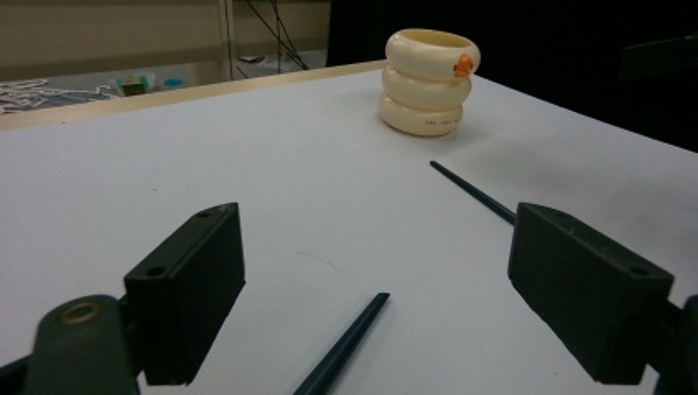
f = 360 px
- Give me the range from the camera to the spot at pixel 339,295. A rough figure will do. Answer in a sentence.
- Its depth is about 22 cm.
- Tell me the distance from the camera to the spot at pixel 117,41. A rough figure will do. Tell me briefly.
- Around 142 cm.
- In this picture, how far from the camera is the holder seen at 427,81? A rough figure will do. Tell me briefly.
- 37 cm from the camera.
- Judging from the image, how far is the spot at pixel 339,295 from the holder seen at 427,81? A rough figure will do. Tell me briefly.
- Best guess: 25 cm.
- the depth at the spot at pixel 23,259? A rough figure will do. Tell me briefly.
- Roughly 21 cm.
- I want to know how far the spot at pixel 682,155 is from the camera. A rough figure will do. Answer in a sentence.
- The depth is 44 cm.
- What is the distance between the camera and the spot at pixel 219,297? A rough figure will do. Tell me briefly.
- 8 cm.
